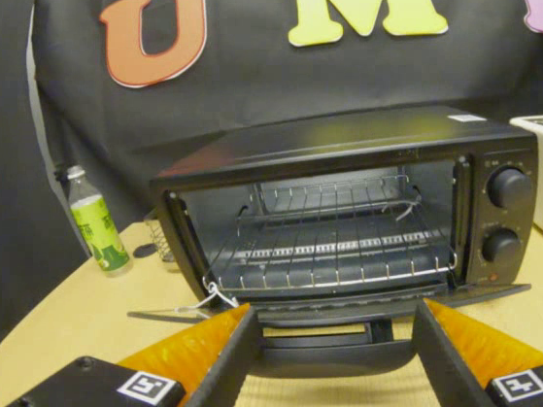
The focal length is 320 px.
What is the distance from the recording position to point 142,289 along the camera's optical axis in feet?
1.487

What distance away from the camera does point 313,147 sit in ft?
0.805

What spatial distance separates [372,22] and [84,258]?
1026mm

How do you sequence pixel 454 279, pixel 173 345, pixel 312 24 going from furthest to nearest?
pixel 312 24 → pixel 454 279 → pixel 173 345

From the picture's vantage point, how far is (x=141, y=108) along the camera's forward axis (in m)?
0.665

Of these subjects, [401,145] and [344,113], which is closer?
[401,145]

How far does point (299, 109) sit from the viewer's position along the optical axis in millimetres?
604

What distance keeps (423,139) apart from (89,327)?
47.6 centimetres

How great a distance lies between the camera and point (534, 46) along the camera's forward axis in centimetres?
45.6

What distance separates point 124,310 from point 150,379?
387mm

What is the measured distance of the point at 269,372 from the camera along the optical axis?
0.147 m

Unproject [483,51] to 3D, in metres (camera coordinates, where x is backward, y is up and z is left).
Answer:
(-0.496, 0.380, -0.435)

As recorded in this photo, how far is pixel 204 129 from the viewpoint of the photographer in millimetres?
650

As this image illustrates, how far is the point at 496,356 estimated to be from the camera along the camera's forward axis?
7.6 centimetres

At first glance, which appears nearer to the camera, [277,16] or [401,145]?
[401,145]

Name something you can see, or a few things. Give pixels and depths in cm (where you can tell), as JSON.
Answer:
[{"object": "small glass", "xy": [158, 235]}, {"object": "black toaster oven", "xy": [348, 211], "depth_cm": 45.8}, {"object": "green-labelled bottle", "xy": [95, 220], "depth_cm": 46.2}]

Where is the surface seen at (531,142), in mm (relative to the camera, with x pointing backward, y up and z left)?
(-184, 56, -202)

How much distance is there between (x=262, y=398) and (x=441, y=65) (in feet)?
2.281
